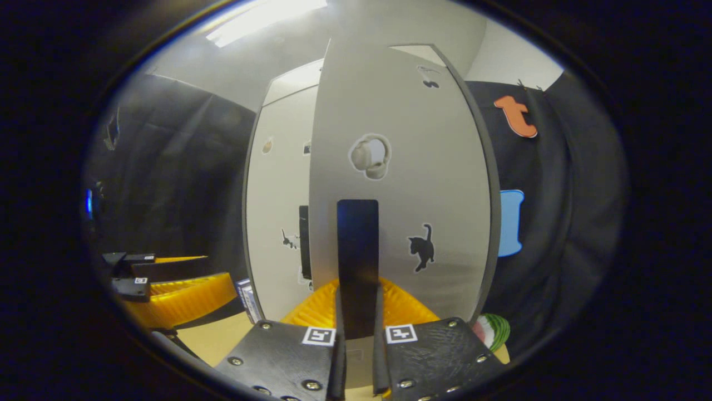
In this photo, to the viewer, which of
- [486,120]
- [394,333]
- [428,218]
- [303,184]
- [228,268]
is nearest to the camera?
[394,333]

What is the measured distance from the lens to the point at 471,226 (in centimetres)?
17.1

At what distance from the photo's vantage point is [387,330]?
6.4 cm

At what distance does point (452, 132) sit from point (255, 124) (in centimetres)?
46.3

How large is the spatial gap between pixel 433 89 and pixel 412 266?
25.8 cm

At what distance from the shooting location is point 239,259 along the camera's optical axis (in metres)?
0.77

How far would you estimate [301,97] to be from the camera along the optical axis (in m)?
0.33

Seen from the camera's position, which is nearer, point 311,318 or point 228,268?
point 311,318

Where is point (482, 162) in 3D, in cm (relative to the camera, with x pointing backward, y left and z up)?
(-17.9, -15.9, 6.0)

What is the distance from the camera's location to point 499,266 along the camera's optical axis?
0.45 m

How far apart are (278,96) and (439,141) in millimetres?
443

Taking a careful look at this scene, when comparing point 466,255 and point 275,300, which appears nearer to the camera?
point 466,255

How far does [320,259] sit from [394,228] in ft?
0.25

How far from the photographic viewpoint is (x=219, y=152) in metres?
0.76

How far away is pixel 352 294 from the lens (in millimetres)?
122

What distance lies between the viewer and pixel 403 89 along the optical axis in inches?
6.94

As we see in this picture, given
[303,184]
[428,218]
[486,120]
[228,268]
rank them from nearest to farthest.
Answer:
1. [428,218]
2. [303,184]
3. [486,120]
4. [228,268]

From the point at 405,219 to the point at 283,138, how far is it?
0.32m

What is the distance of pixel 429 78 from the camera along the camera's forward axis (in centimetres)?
18.2

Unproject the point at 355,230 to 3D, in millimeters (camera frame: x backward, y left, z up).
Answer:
(-125, 1, -21)

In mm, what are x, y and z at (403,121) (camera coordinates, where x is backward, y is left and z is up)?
(-172, -52, 106)

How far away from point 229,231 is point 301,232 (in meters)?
0.76

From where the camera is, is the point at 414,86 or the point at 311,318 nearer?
the point at 311,318
